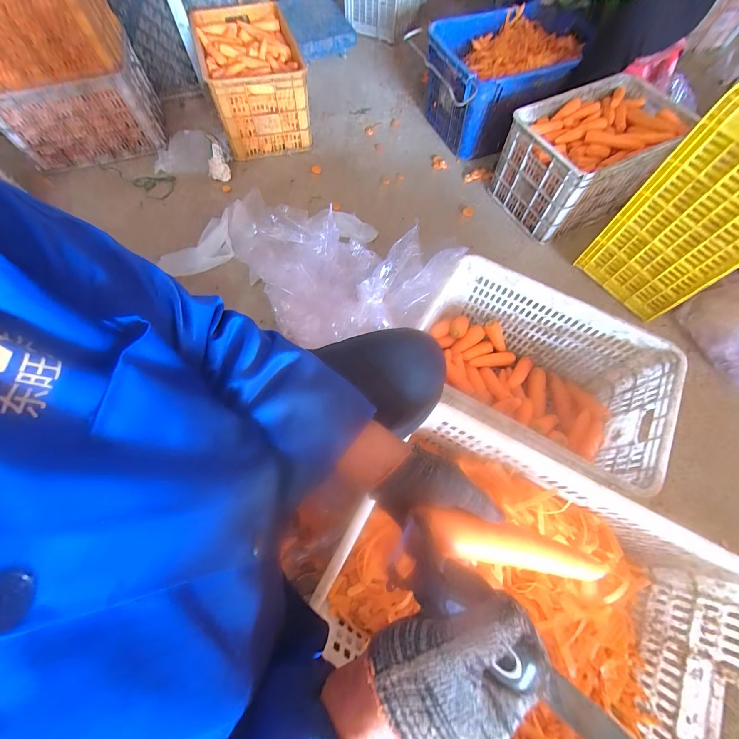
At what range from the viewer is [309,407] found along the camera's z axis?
324 millimetres

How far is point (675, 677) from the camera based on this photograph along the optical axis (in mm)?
534

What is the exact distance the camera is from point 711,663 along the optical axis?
1.640ft

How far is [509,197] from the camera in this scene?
3.770ft

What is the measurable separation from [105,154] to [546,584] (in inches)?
76.81

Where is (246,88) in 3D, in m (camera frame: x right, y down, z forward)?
(-0.417, -0.949, 1.068)

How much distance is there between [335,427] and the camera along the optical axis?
327 mm

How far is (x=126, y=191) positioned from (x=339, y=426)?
1606 millimetres

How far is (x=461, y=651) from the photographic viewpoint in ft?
0.671

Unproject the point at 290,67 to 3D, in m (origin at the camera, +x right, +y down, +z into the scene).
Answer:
(-0.285, -1.093, 1.142)

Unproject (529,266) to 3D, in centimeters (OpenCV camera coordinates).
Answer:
(59.5, -38.6, 117.8)

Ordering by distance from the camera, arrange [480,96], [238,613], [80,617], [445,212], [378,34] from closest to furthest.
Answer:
1. [80,617]
2. [238,613]
3. [480,96]
4. [445,212]
5. [378,34]

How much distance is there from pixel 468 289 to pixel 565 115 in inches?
30.68

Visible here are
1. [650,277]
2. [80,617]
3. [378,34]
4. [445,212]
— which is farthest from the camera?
[378,34]

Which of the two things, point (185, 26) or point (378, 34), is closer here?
point (185, 26)

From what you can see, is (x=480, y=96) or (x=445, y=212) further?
(x=445, y=212)

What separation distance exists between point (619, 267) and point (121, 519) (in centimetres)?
128.7

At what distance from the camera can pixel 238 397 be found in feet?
1.033

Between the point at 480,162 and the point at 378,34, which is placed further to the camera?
the point at 378,34

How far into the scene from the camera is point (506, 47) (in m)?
1.202

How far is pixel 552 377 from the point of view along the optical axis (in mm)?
907

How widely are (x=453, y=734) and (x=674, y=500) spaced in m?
0.894

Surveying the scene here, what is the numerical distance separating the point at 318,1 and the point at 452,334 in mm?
1643
